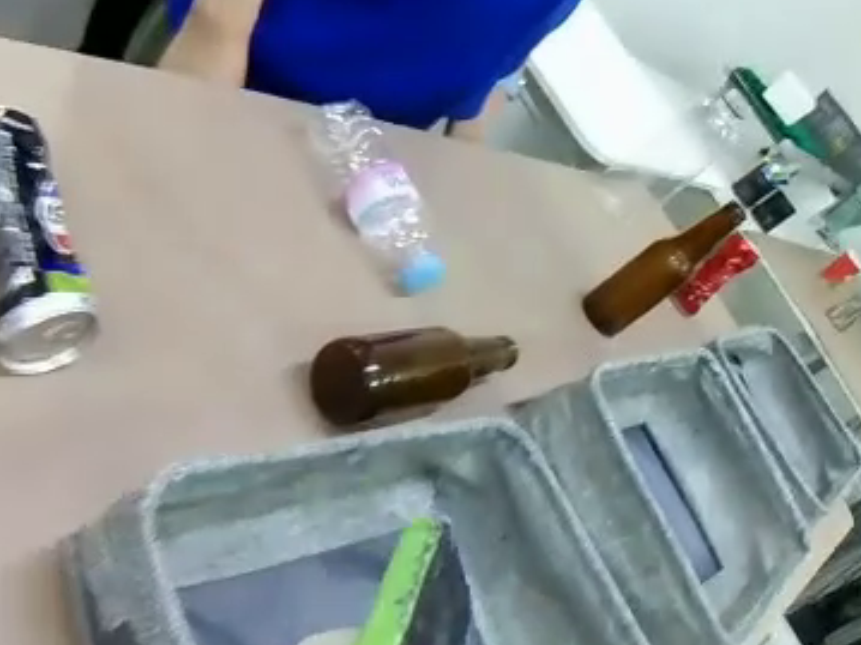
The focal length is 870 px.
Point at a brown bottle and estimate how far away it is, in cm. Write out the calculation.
Location: (672, 260)
Opposite edges: (591, 322), (742, 208)
Span in the image = √((742 − 591)² + (322 − 208)²) = 189 px
Physical span ≈ 19.3 cm
Depth = focal length × physical span / span in the image = 870 × 19.3 / 189 = 88.8 cm
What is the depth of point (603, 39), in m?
1.757
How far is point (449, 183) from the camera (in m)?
0.846
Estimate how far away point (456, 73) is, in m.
0.874
